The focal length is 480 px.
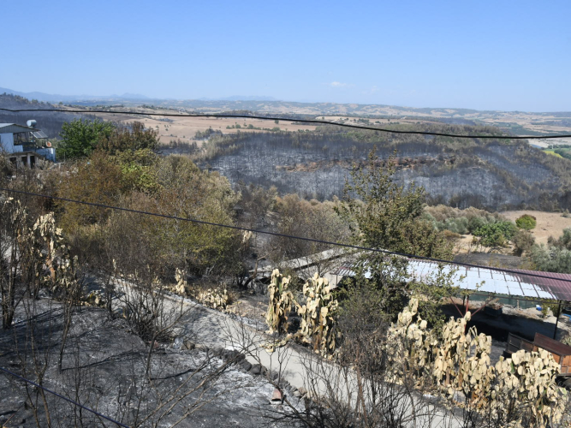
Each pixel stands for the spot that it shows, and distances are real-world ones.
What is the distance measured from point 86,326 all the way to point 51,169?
65.5 feet

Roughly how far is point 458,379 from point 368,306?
275 centimetres

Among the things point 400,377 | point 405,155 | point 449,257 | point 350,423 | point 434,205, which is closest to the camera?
point 350,423

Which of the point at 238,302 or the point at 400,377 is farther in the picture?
the point at 238,302

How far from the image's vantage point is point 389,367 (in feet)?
27.1

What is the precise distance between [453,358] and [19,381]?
8.27 m

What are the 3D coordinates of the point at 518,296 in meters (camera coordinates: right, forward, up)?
(6.84, 14.26, -2.43)

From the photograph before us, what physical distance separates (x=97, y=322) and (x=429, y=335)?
7.63m

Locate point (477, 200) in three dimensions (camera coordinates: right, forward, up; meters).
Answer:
(21.88, 55.30, 1.52)

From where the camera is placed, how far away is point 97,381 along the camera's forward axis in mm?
8514

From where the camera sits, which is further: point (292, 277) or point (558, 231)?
point (558, 231)

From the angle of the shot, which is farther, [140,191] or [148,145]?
[148,145]

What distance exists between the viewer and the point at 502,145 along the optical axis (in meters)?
77.8

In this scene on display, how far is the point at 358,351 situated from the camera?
616 cm

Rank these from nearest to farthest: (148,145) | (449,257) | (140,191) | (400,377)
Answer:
(400,377)
(449,257)
(140,191)
(148,145)

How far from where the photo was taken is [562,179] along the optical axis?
66.7m

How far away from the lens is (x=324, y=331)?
1139 cm

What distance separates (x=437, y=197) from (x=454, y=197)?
1897mm

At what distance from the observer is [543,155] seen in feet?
254

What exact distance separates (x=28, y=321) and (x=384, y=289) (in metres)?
8.82

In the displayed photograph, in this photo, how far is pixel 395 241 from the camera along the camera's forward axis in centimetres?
1296

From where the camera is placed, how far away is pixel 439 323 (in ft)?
40.0

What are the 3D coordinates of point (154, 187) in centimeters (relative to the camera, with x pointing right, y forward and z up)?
(-702, 2551, 144)
